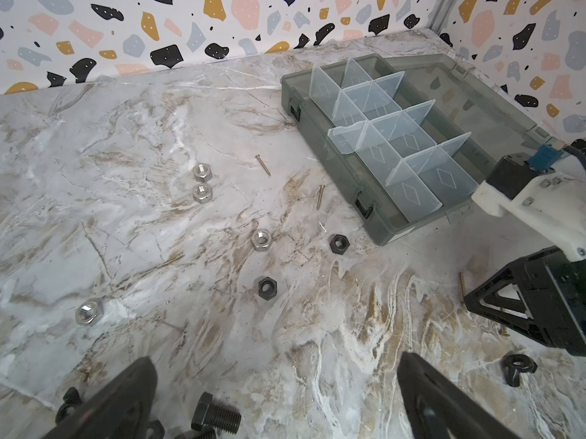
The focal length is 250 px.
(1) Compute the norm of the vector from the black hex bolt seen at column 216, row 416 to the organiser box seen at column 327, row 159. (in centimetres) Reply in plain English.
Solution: Estimated: 31.2 centimetres.
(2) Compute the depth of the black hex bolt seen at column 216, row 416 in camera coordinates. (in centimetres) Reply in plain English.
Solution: The camera is 20.4 centimetres from the black hex bolt seen at column 216, row 416.
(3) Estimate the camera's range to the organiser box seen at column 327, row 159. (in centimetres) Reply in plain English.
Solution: Its depth is about 36.6 centimetres.
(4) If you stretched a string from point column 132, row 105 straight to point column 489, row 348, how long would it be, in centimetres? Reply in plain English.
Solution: Close to 59.6 centimetres.
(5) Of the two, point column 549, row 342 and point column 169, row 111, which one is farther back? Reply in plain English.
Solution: It would be point column 169, row 111.
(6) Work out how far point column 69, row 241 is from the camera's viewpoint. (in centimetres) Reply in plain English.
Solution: Its depth is about 28.4 centimetres.
